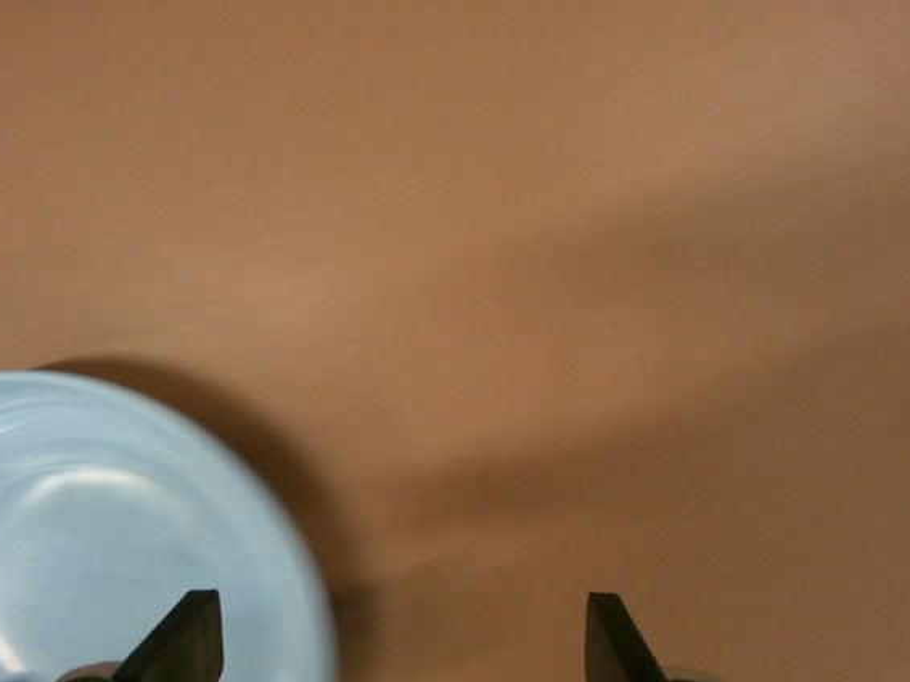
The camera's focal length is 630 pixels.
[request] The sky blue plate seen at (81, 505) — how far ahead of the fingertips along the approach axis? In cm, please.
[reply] 7.1 centimetres
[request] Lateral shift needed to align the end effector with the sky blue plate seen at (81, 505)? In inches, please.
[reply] 5.0 inches left
